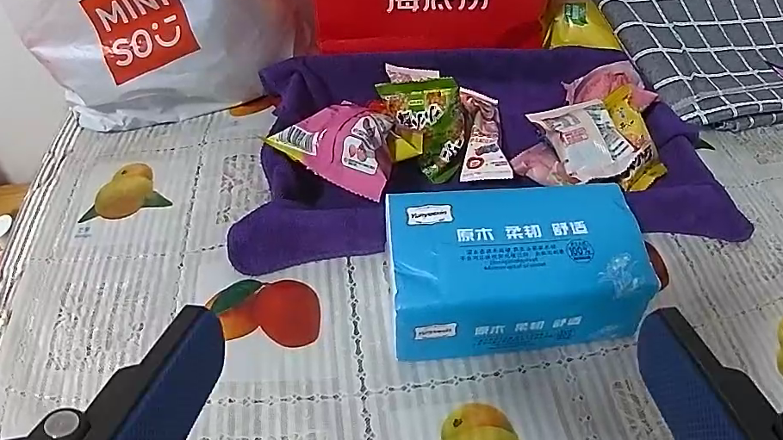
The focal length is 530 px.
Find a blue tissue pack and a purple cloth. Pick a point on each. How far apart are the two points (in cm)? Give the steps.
Blue tissue pack: pixel (489, 268), depth ≈ 28.3 cm
Purple cloth: pixel (312, 221), depth ≈ 33.8 cm
Difference across the image ≈ 11.0 cm
Depth difference = 33.8 − 28.3 = 5.5 cm
Distance = √(difference across the image² + depth difference²) = √(11.0² + 5.5²) = 12.3 cm
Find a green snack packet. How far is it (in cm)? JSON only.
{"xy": [427, 105], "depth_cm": 39.5}
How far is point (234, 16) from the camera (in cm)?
41.7
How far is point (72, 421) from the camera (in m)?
0.062
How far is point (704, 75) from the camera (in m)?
0.490
